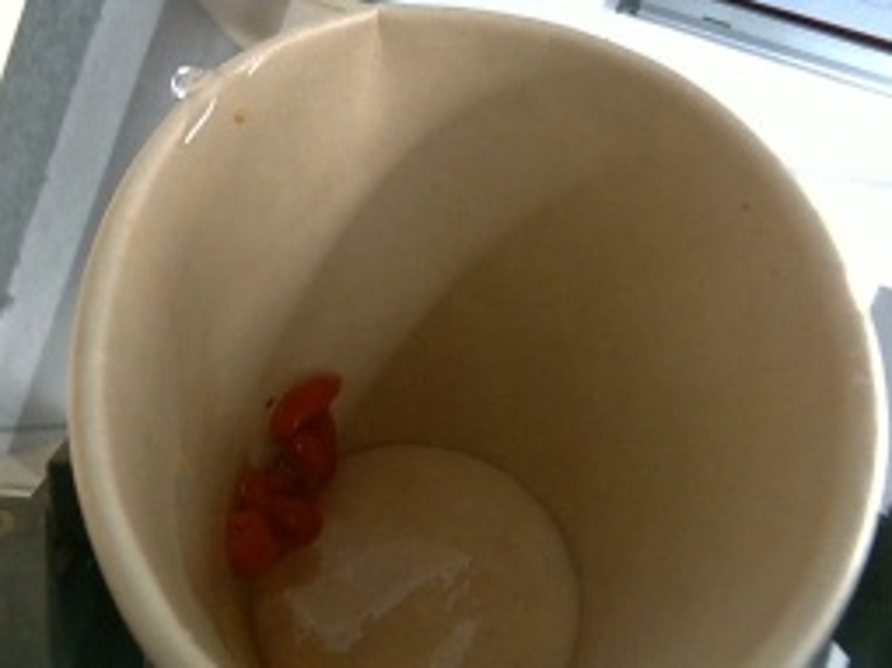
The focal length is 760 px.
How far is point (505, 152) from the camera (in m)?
0.112
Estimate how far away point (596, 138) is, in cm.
10.0
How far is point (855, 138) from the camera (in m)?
1.334
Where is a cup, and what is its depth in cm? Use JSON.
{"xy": [446, 208], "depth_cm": 12.5}
